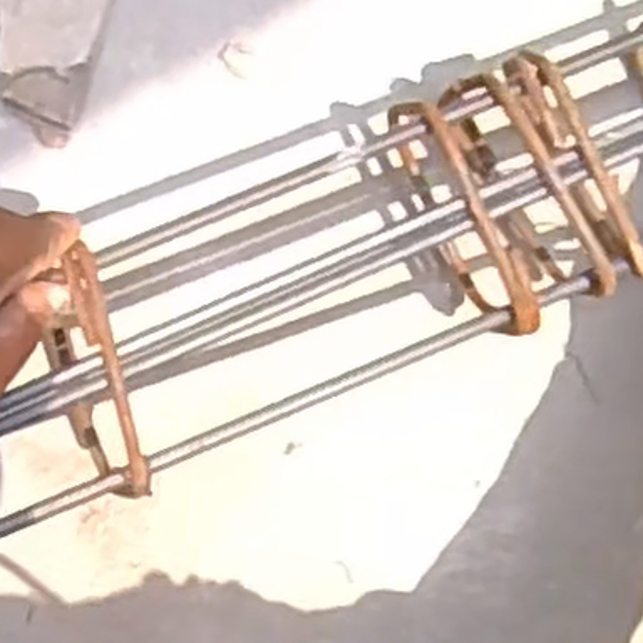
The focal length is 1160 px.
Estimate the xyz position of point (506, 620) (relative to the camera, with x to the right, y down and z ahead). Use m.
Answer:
(0.081, 0.133, 0.542)

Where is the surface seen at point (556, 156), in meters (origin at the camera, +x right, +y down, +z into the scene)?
(0.090, -0.065, 0.468)

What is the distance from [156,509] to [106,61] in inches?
8.24

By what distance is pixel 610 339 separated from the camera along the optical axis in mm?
548

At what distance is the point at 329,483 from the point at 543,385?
0.11 meters

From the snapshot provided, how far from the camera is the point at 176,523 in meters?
0.53

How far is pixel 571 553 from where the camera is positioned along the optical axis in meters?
0.54

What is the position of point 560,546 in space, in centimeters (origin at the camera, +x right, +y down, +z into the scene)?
(10.4, 10.0, 54.4)

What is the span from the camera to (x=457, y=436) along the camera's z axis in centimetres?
54.3

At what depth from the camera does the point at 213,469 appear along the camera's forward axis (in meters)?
0.53

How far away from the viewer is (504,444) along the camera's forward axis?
54.4 centimetres

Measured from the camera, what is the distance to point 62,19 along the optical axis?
51.2cm

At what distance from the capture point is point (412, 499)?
0.54 meters

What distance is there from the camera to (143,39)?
0.53 m

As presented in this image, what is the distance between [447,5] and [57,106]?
185 millimetres
